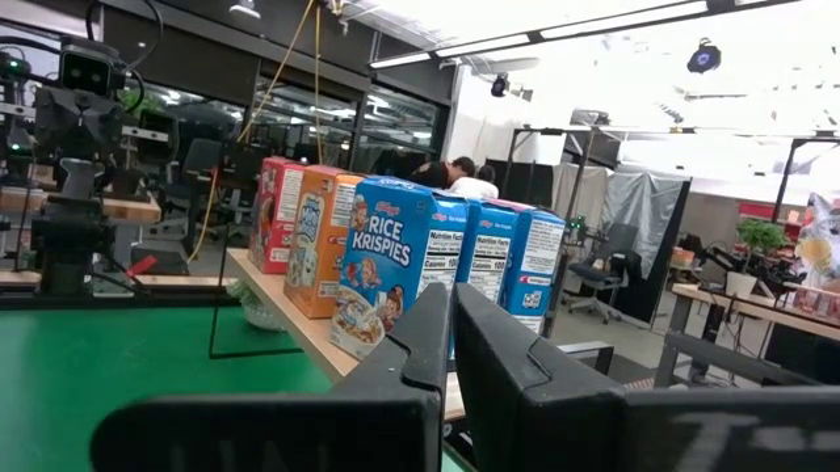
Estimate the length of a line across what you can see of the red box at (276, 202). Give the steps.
True span ≈ 12.2 cm
Endpoints: (265, 273), (284, 159)
Apparent span = sqrt((284 - 265)^2 + (273 - 159)^2) = 116 px
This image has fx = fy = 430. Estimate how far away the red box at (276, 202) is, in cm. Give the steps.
Depth = focal length * true span / apparent span = 430 * 12.2 / 116 = 45.2 cm
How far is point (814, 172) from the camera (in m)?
3.332
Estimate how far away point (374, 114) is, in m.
4.435
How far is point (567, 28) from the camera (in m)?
3.438
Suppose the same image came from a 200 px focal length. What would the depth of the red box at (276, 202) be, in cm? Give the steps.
Depth = focal length * true span / apparent span = 200 * 12.2 / 116 = 21.0 cm
